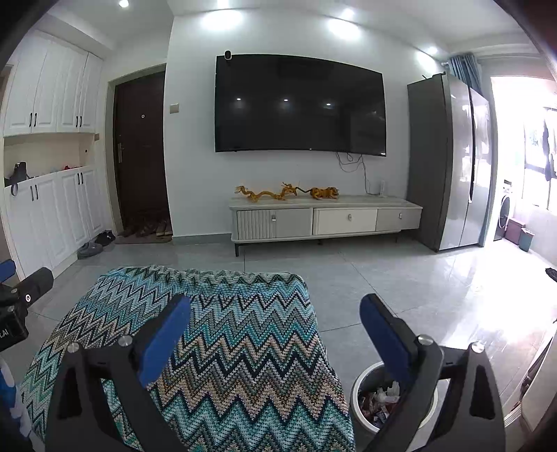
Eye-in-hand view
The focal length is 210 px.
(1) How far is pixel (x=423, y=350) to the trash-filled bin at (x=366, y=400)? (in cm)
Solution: 57.0 cm
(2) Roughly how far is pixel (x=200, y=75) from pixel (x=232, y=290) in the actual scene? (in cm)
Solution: 183.4 cm
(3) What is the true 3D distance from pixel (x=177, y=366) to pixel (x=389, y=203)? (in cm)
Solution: 201.4 cm
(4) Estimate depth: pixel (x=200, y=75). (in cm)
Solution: 138.1 cm
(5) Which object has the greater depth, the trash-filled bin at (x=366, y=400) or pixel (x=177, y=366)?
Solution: The trash-filled bin at (x=366, y=400)
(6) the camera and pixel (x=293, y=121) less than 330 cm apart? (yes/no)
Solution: Yes
